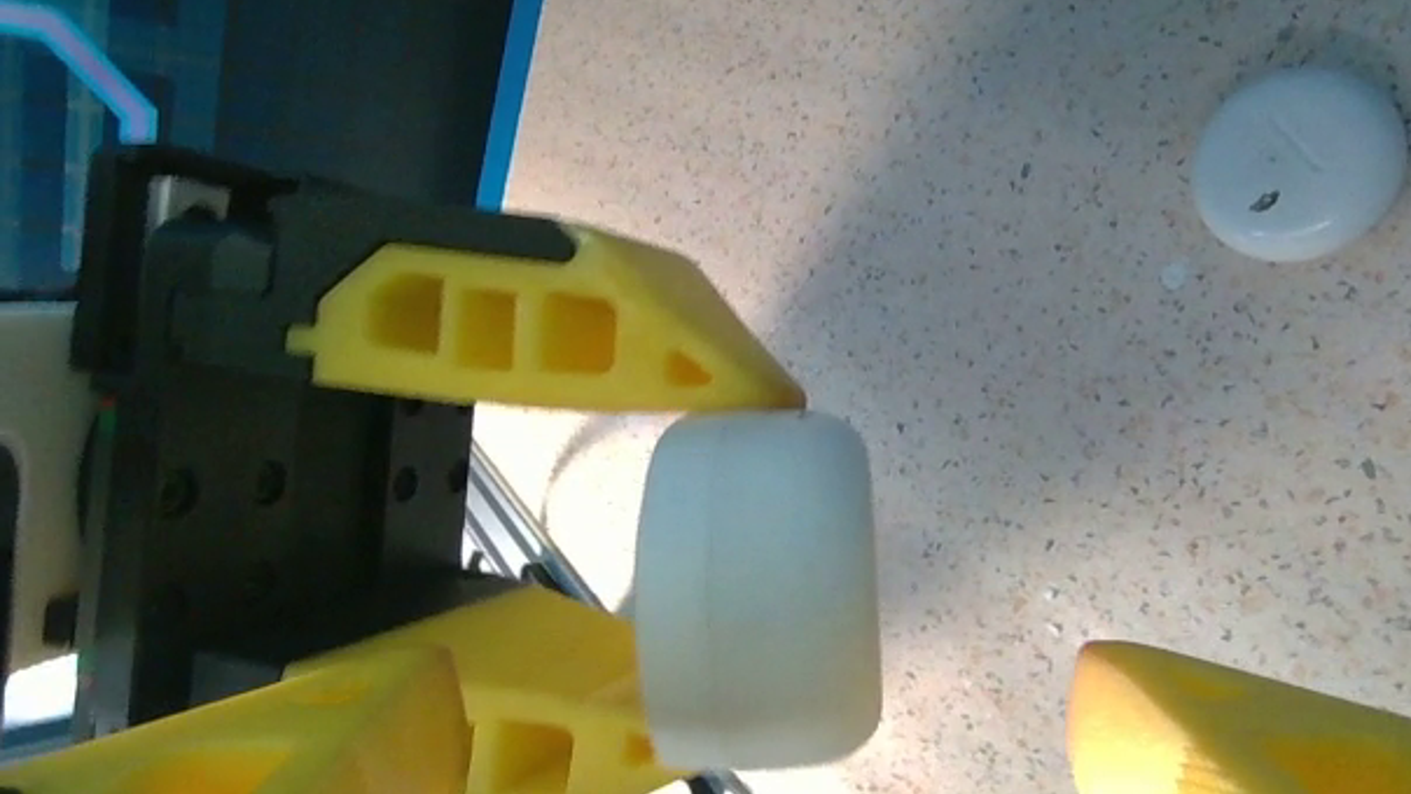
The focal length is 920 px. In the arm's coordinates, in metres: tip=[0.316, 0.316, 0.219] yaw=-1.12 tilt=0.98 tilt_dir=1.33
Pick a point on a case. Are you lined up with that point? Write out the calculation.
Case: pixel (760, 587)
Going straight down, the gripper lands at: (1392, 533)
Offset right in the image ≈ -0.009 m
Offset up in the image ≈ 0.008 m, after correcting for the viewing angle (in raw pixels, the point is below the landing spot)
Image right, in the arm's axes = (cos(yaw), sin(yaw)) = (cos(-1.12), sin(-1.12)) = (0.436, -0.900)
Image up, in the arm's axes = (-sin(yaw), cos(yaw)) = (0.900, 0.436)
Move = offset right × image right + offset up × image up = -0.009 × (0.436, -0.900) + 0.008 × (0.900, 0.436) = (0.003, 0.012) m
Goal = tip + move = (0.316, 0.316) + (0.003, 0.012) = (0.319, 0.328) m
Length of the move = √(0.003² + 0.012²) = 0.012 m
Lined up (within 0.02 m)? 0.012 < 0.02, so yes
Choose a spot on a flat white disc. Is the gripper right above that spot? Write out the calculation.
Flat white disc: pixel (1300, 162)
Going straight down, the gripper lands at: (1392, 533)
Offset right in the image ≈ -0.007 m
Offset up in the image ≈ 0.092 m
Image right, in the arm's axes = (cos(yaw), sin(yaw)) = (cos(-1.12), sin(-1.12)) = (0.436, -0.900)
Image up, in the arm's axes = (-sin(yaw), cos(yaw)) = (0.900, 0.436)
Move = offset right × image right + offset up × image up = -0.007 × (0.436, -0.900) + 0.092 × (0.900, 0.436) = (0.080, 0.046) m
Goal = tip + move = (0.316, 0.316) + (0.080, 0.046) = (0.396, 0.362) m
Length of the move = √(0.080² + 0.046²) = 0.092 m
Lined up (within 0.02 m)? 0.092 ≥ 0.02, so no
